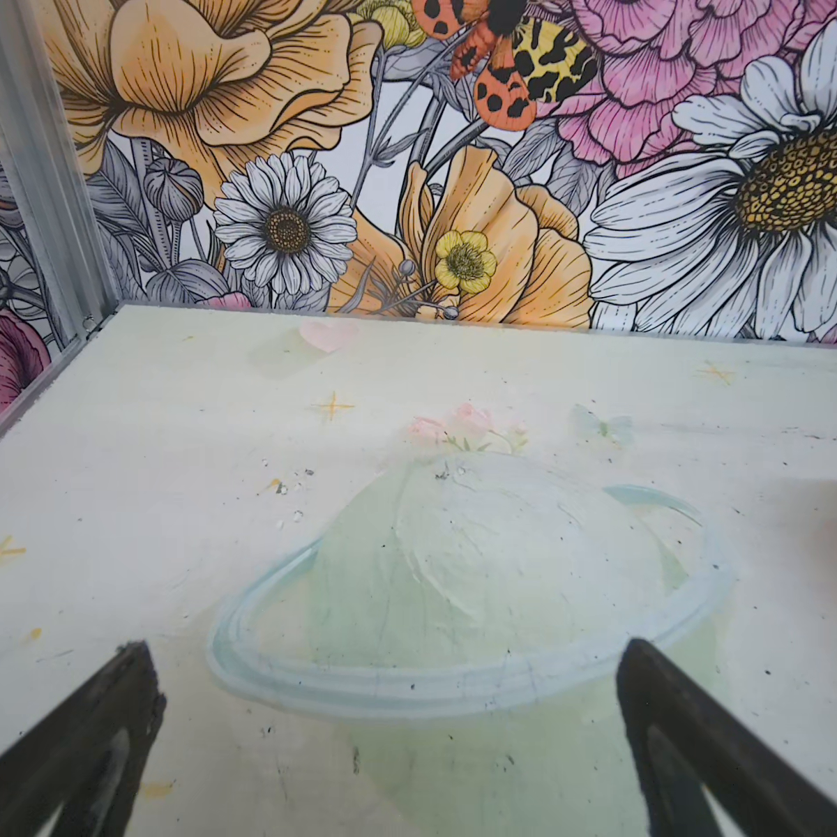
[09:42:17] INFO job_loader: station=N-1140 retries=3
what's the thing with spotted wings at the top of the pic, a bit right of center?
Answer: It's a drawn butterfly or moth.
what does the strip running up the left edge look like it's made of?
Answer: It looks like silvery metal, probably aluminum.
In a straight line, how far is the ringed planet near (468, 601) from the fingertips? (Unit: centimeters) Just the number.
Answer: 14.8
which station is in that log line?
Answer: N-1140
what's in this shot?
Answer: A wrist-camera view of a pale, scuffed surface with a faded picture on it, a colorful floral panel behind, and two dark blurry gripper fingers at the bottom.
